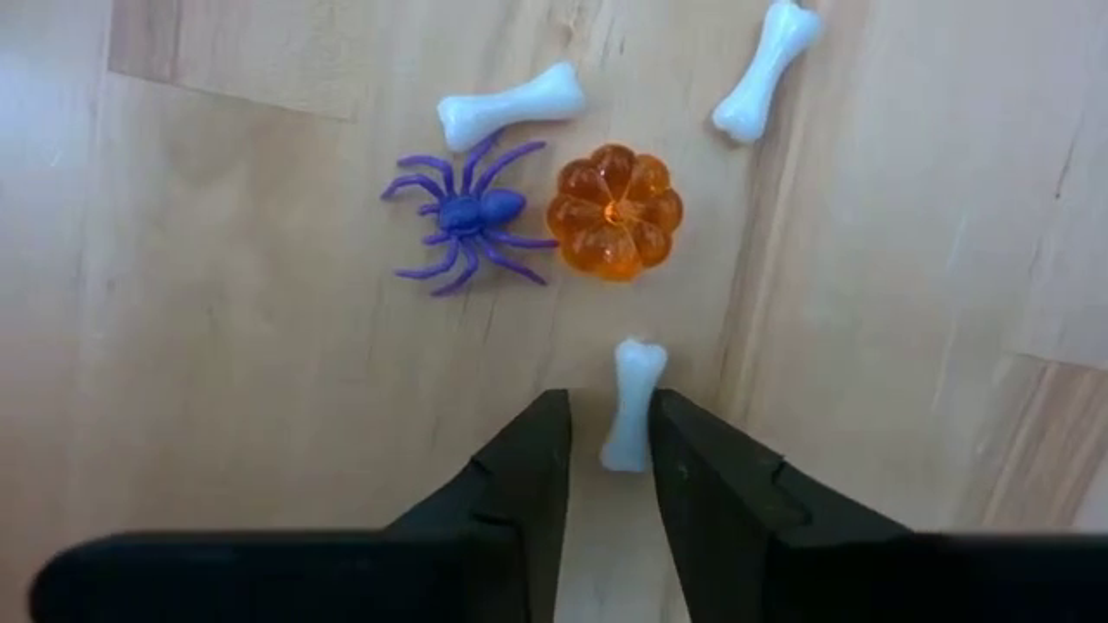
Quick check: width of the orange pumpkin?
Answer:
0.021 m.
What is the Euclidean distance between the purple spider at pixel (475, 210) and the orange pumpkin at pixel (613, 213)?
Answer:
0.024 m.
